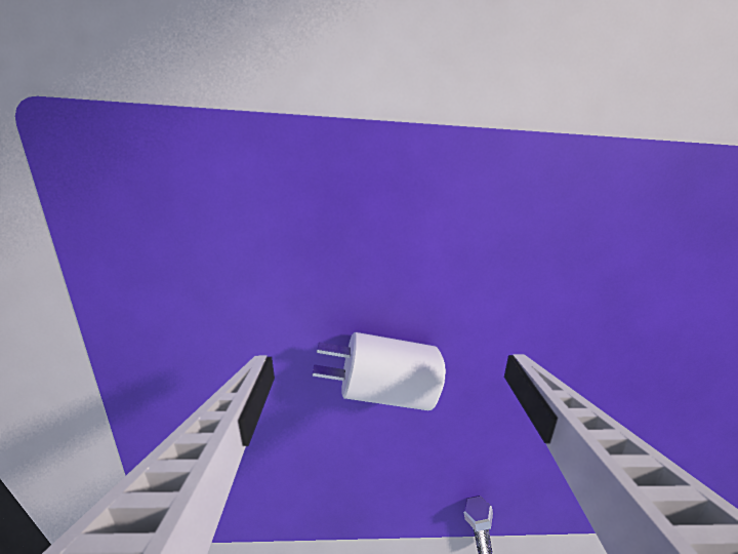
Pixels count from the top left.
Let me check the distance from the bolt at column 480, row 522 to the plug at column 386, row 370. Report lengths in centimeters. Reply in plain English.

Going straight from the bolt at column 480, row 522 to the plug at column 386, row 370 covers 13.6 centimeters.

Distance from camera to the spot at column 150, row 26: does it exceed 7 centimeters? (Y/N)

Y

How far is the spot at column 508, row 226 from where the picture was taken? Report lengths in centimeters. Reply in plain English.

From the lens, the spot at column 508, row 226 is about 14.2 centimeters away.

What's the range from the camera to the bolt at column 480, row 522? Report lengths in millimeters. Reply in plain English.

The camera sees the bolt at column 480, row 522 at a depth of 193 millimeters.

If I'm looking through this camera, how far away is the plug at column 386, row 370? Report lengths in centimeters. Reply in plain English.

Measured from the camera, the plug at column 386, row 370 is 13.6 centimeters away.

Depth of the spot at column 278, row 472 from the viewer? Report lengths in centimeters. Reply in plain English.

The z-distance from the camera to the spot at column 278, row 472 is 19.0 centimeters.

